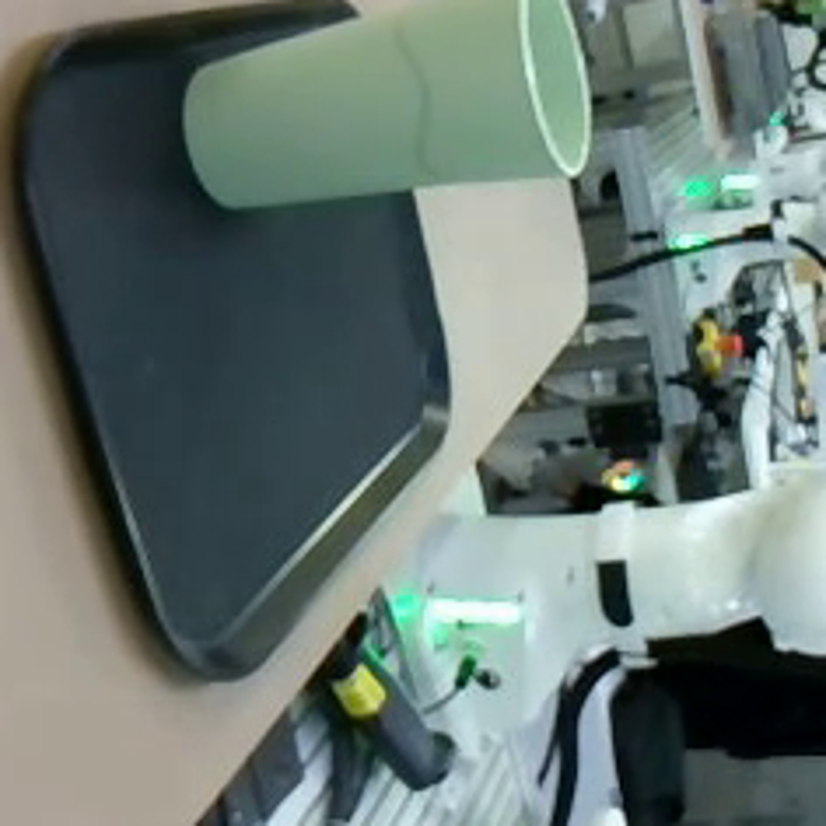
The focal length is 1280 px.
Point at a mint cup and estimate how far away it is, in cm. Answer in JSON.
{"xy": [460, 85], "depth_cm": 47.5}
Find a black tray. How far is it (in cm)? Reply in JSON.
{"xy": [250, 355], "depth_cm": 56.3}
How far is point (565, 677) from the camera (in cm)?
112.3
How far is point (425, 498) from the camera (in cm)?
73.9
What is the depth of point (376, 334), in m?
0.690
